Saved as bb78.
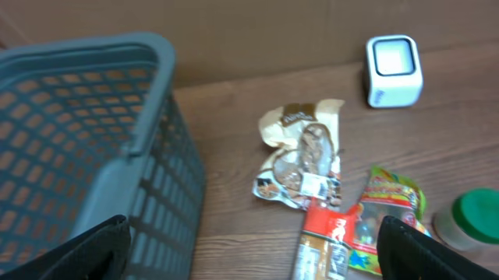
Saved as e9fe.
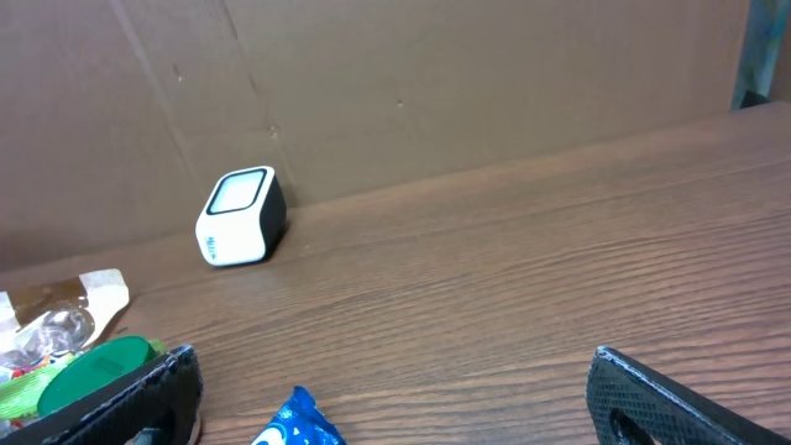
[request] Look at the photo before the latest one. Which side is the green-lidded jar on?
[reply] Right.
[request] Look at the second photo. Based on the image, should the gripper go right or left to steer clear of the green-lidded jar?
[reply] Right.
